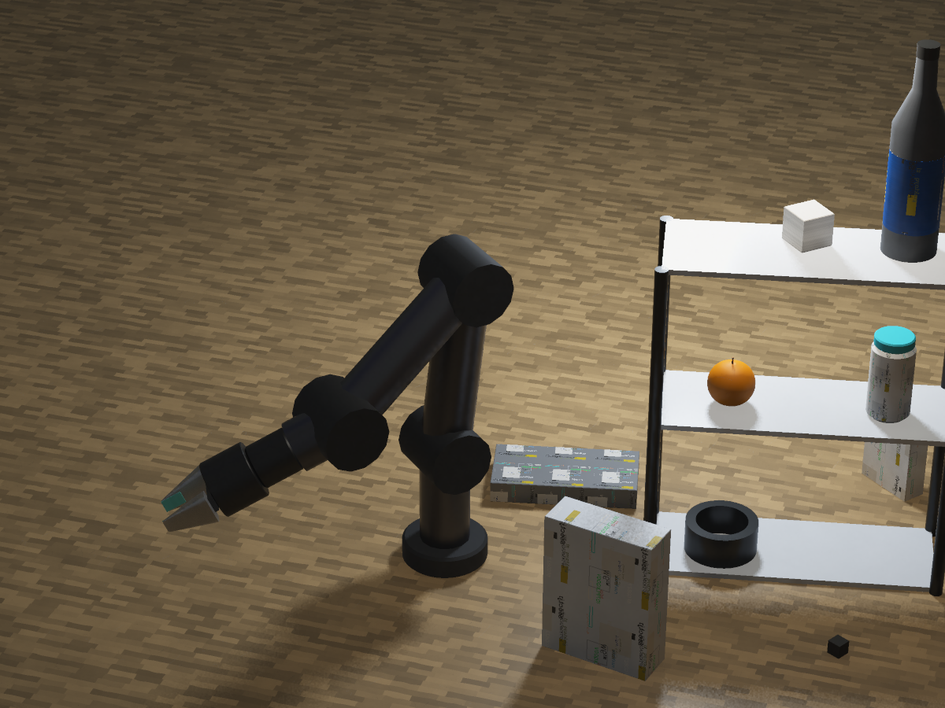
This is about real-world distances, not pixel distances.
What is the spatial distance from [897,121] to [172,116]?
6.627 ft

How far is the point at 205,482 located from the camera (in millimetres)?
3390

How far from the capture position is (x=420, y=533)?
12.071 ft

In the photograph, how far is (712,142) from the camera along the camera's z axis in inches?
194.10

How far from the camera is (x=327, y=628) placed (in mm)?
3553

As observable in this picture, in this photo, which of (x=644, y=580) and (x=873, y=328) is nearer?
(x=644, y=580)

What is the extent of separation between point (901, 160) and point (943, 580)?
0.63m

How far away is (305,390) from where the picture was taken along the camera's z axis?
3.42 meters

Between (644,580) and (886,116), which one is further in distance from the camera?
(886,116)

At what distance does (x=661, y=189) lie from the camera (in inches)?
187.04

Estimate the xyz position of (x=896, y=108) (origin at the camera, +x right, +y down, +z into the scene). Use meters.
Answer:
(0.839, -0.487, 5.073)

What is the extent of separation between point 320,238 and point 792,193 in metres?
0.88

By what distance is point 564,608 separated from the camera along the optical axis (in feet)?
11.37

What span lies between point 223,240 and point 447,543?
1105mm

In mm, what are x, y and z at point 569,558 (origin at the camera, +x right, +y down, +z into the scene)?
(130, 274, 3422)

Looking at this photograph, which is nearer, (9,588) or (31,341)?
(9,588)

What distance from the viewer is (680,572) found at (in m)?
3.66
